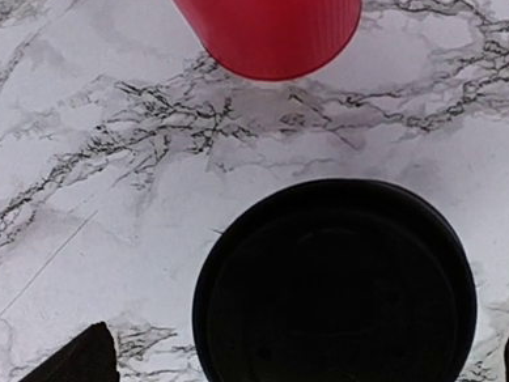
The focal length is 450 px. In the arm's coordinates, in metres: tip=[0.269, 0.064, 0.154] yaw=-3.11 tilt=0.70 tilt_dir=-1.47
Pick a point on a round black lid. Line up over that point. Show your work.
Round black lid: at (336, 308)
Spot straight below the gripper: (316, 332)
Error right in the image: about 0.006 m
Error up in the image: about 0.008 m
Image right, in the arm's axes = (cos(yaw), sin(yaw)) = (cos(-3.11), sin(-3.11)) = (-1.000, -0.032)
Image up, in the arm's axes = (-sin(yaw), cos(yaw)) = (0.032, -1.000)
Move = error right * image right + error up * image up = 0.006 * (-1.000, -0.032) + 0.008 * (0.032, -1.000) = (-0.006, -0.008) m
Target = tip + move = (0.269, 0.064) + (-0.006, -0.008) = (0.263, 0.056) m
Length of the move = sqrt((-0.006)^2 + (-0.008)^2) = 0.010 m
Lined up already (within 0.02 m)? 0.010 < 0.02, so yes
